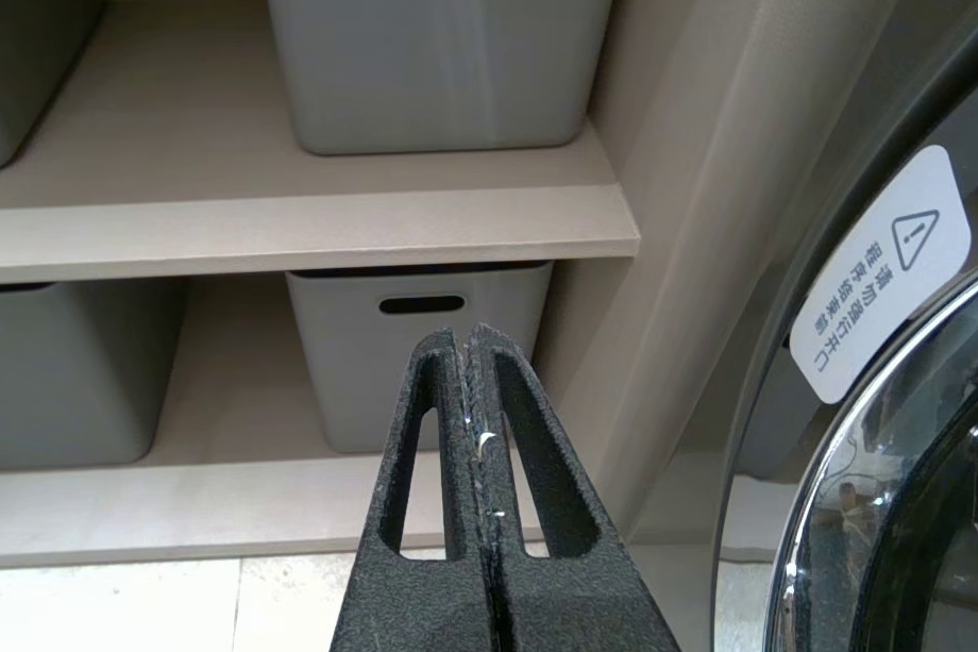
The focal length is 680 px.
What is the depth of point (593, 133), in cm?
52.4
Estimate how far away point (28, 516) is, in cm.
76.3
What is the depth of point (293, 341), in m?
0.929
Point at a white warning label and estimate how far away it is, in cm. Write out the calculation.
Location: (882, 267)
Opposite edges: (798, 370), (958, 187)
Size in the image = sqrt((958 - 798)^2 + (370 - 187)^2) = 243 px
Actual size: about 8.4 cm
Depth = focal length * actual size / size in the image = 680 * 8.4 / 243 = 23.5 cm
